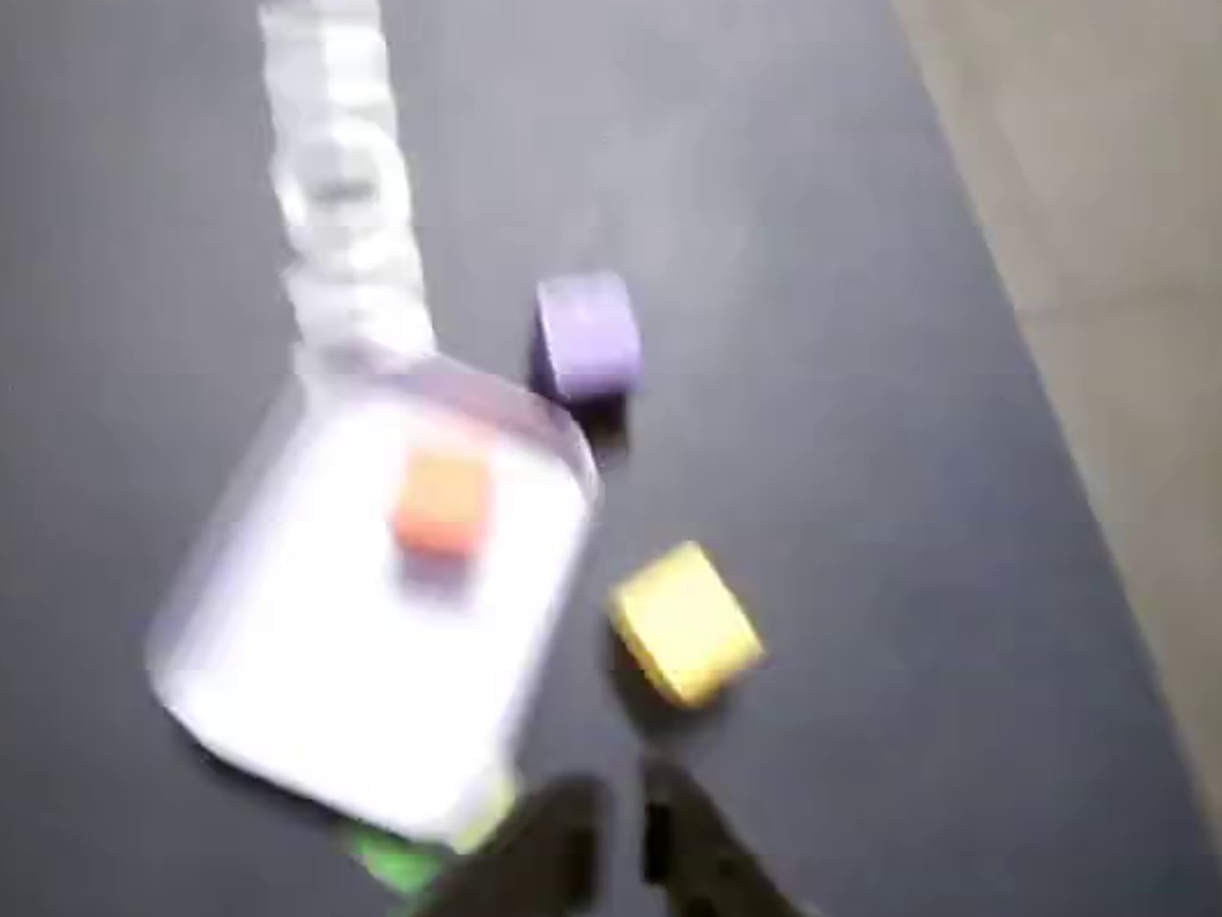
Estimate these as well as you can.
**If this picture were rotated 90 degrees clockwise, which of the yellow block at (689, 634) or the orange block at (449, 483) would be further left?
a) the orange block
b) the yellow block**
b) the yellow block

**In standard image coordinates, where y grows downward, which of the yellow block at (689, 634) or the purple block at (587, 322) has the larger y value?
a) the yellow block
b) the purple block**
a) the yellow block

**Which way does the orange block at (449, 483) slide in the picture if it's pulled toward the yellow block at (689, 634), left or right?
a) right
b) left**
a) right

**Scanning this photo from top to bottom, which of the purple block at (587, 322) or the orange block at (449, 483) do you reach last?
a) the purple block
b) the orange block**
b) the orange block

